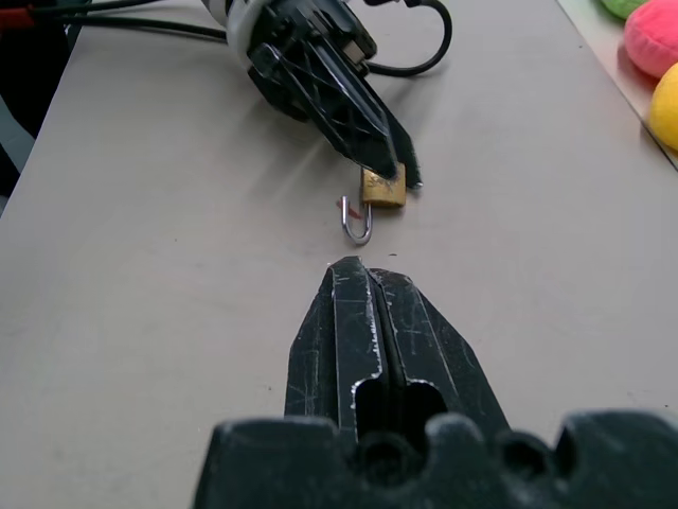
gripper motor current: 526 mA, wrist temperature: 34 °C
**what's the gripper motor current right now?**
526 mA

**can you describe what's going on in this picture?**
two black robot grippers are over a plain light grey table, one at the bottom of the view and another reaching in from the top. the far one is at a small brass-coloured padlock with its shackle open. there are some bright green, pink and yellow soft-looking things in the top right corner, and black cables near the top.

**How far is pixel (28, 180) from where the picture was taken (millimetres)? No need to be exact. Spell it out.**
Two hundred nine millimetres

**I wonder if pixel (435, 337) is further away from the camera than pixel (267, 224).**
No

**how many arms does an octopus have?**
eight

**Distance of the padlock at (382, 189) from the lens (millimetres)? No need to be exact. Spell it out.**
Two hundred twenty-three millimetres

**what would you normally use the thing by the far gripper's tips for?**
locking things up

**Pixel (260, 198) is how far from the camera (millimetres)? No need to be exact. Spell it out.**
Two hundred twenty-six millimetres

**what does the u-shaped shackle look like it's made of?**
shiny metal, probably steel

